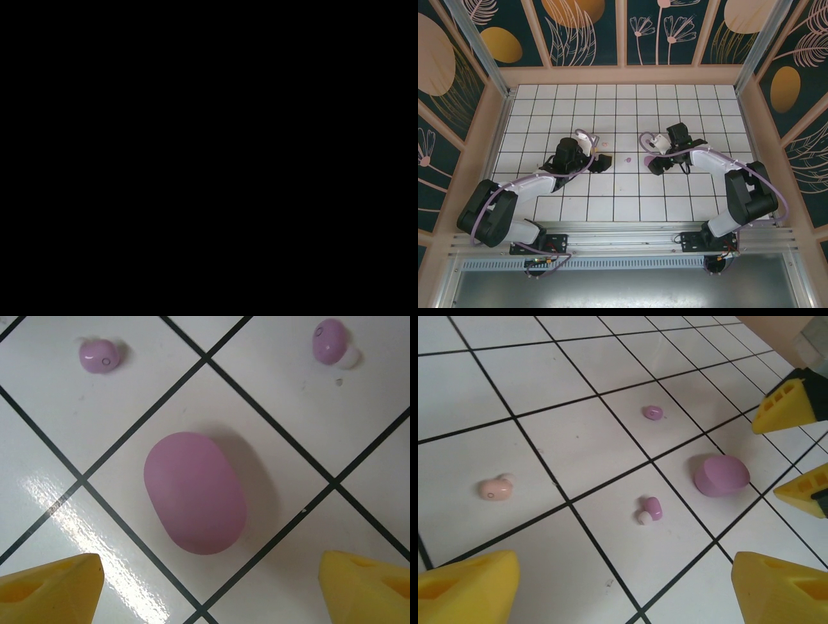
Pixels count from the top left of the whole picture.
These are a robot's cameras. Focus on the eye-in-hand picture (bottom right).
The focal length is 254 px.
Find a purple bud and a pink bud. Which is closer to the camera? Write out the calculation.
Purple bud: pixel (649, 507), depth ~ 22.1 cm
Pink bud: pixel (497, 488), depth ~ 19.0 cm
Depths: 19.0 < 22.1
Closer to the camera: pink bud
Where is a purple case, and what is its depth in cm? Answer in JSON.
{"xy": [722, 476], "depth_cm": 25.6}
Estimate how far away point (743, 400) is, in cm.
39.9
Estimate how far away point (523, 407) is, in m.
0.248
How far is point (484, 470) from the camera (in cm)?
20.2
